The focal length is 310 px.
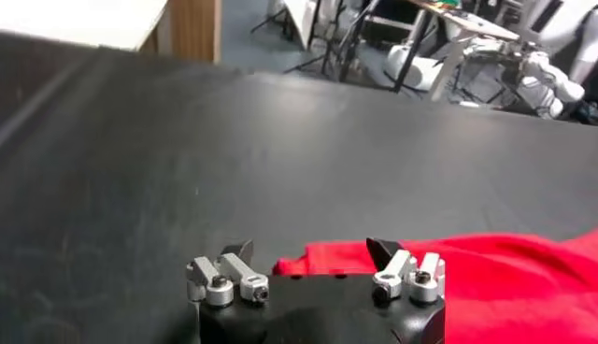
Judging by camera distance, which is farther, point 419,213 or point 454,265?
point 419,213

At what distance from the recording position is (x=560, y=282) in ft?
0.918

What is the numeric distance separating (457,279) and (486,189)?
20.9 centimetres

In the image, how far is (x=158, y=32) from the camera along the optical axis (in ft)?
3.126

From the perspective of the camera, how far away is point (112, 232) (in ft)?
0.805

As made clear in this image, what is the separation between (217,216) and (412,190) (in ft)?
0.779

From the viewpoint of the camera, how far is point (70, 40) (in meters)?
0.479

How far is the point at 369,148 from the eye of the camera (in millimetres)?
428

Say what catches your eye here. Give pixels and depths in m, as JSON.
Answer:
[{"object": "red cloth", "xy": [505, 279], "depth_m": 0.262}]

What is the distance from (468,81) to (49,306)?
3.805 meters

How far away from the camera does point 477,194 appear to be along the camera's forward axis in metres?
0.405

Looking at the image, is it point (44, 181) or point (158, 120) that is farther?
point (158, 120)

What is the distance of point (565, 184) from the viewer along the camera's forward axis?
48.2 cm

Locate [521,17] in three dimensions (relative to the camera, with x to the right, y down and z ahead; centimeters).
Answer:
(133.5, -93.2, 182.3)

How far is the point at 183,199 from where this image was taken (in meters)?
0.287

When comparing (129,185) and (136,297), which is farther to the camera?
(129,185)

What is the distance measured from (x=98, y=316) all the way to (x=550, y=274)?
0.376 m

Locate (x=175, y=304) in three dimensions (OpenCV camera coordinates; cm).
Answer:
(-8.8, 9.3, 21.5)
